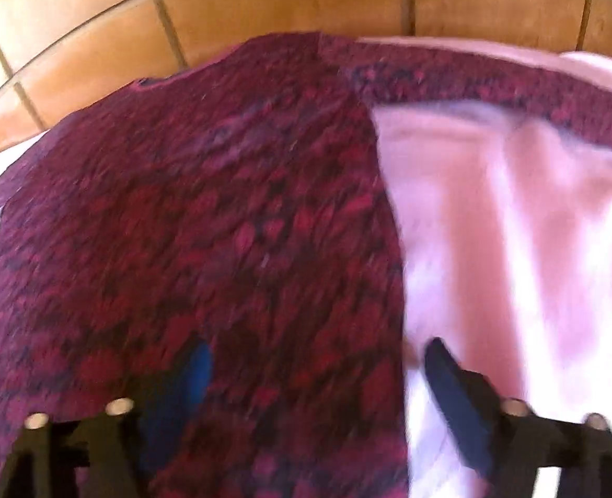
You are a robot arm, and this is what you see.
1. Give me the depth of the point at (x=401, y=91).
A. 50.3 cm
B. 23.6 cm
B.
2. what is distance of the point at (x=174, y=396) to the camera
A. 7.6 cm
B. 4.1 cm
A.
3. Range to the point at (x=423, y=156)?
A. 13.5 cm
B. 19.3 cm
B.
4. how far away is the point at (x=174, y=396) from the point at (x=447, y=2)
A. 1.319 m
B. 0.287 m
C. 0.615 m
C.
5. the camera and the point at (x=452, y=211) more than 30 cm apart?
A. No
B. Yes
A.
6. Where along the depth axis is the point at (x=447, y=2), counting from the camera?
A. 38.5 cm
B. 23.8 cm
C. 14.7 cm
A.
